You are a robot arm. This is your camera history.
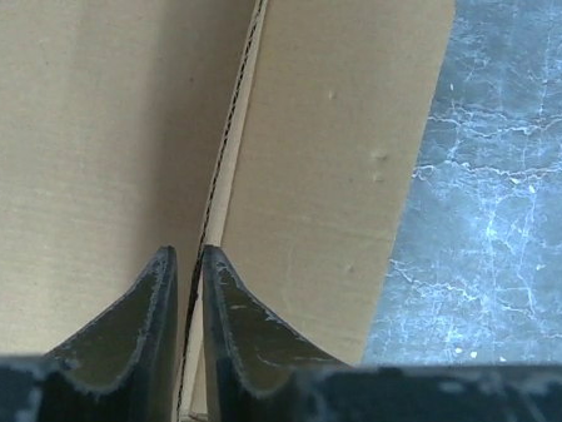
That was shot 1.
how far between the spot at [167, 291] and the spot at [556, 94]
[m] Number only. 0.182
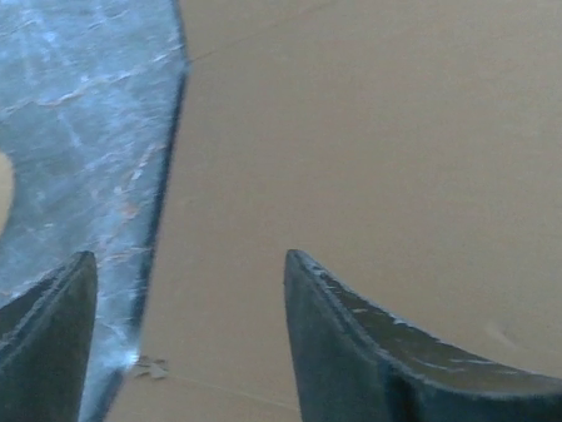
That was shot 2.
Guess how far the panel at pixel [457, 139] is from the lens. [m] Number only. 0.197
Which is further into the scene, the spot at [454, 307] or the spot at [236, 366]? spot at [236, 366]
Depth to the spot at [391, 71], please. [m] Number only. 0.219
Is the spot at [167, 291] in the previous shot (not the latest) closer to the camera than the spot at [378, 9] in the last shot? yes
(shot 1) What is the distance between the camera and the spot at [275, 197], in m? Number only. 0.196
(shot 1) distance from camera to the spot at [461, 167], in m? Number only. 0.221
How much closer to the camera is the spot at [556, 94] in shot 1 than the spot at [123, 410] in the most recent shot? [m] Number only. 0.047
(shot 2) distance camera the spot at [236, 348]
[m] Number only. 0.238
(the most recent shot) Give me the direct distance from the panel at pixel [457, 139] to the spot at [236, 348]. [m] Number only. 0.123
